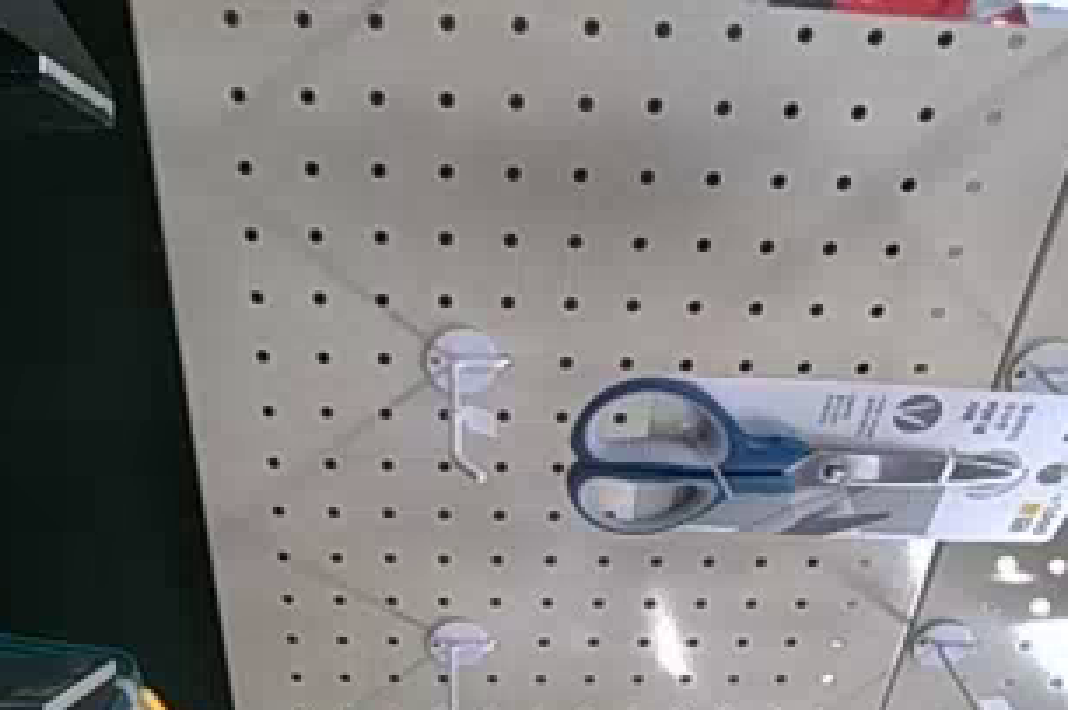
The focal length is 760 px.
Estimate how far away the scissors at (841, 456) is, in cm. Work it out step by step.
Physical span ≈ 16.1 cm
Edges: (576, 456), (996, 456)
Span in pixels = 996 − 576 = 420 px
Depth = focal length × physical span / span in pixels = 760 × 16.1 / 420 = 29.1 cm
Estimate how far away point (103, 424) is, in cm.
39.1
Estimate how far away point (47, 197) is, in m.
0.342
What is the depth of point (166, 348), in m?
0.373
